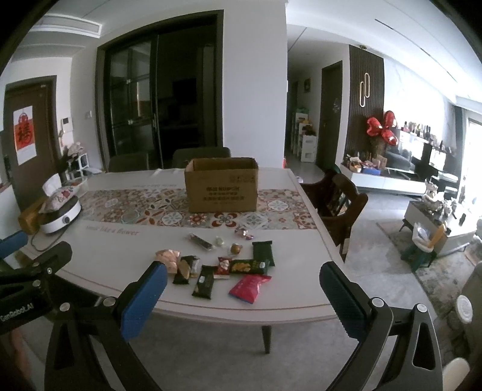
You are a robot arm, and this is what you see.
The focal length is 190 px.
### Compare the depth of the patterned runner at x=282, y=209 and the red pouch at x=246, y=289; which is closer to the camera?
red pouch

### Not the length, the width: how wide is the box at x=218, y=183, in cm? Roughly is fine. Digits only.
22

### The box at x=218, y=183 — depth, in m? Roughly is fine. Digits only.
0.56

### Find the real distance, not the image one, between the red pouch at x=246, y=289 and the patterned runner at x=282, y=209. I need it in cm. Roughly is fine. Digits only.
36

